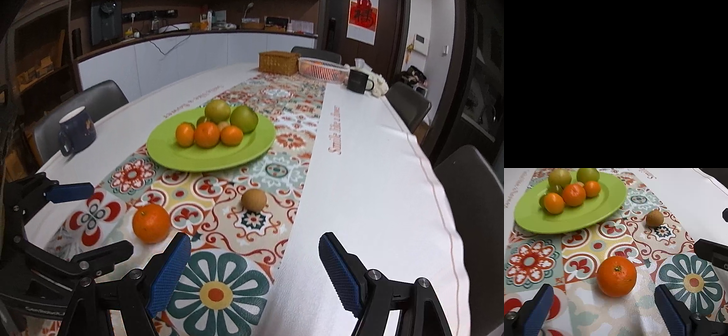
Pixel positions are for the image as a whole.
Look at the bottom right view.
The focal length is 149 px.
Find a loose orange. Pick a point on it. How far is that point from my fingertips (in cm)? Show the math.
Where the fingertips would meet: at (603, 284), depth: about 13.1 cm
Loose orange: at (616, 276), depth: about 13.4 cm
Ahead = object depth - fingertip depth = 13.4 - 13.1 = 0.3 cm
Right of the fingertips: about 1.2 cm
Down from the fingertips: about -0.7 cm
Straight-line distance = sqrt(ahead^2 + right^2 + down^2) = sqrt(0.3^2 + 1.2^2 + (-0.7)^2) = 1.4 cm
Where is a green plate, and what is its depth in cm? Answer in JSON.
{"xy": [569, 224], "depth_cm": 20.8}
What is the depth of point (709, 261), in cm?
10.4
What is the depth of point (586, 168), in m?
0.27
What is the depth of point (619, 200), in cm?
23.5
